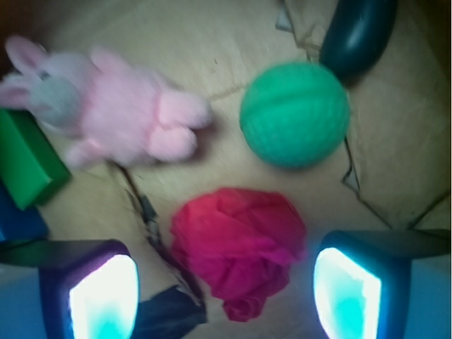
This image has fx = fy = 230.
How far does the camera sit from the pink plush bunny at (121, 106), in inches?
roughly 3.5 inches
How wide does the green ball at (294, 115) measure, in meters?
roughly 0.037 meters
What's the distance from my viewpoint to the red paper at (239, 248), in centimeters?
roughly 6.7 centimeters
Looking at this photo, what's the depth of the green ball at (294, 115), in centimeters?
roughly 7.3 centimeters
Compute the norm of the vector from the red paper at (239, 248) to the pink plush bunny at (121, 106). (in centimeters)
roughly 6.8 centimeters
